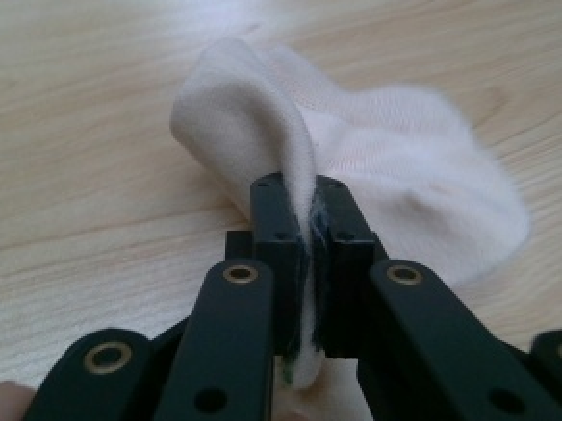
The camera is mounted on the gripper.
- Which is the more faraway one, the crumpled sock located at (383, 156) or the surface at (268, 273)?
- The crumpled sock located at (383, 156)
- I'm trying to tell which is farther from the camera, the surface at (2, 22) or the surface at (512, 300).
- The surface at (2, 22)
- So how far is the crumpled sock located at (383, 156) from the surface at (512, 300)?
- 54 mm
